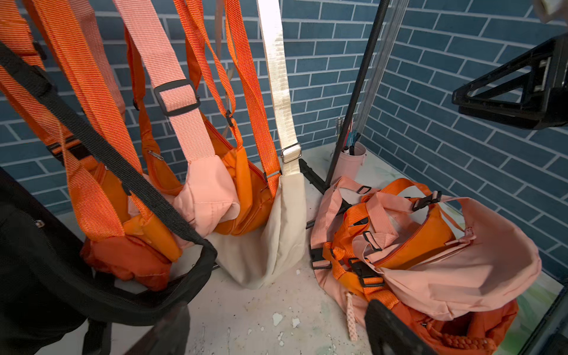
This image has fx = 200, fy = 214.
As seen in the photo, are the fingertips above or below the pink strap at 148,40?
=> below
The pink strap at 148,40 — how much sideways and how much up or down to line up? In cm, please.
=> left by 13.2 centimeters, up by 12.5 centimeters
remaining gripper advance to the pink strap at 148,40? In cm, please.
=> 18.4 centimeters
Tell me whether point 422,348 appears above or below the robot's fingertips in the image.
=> below
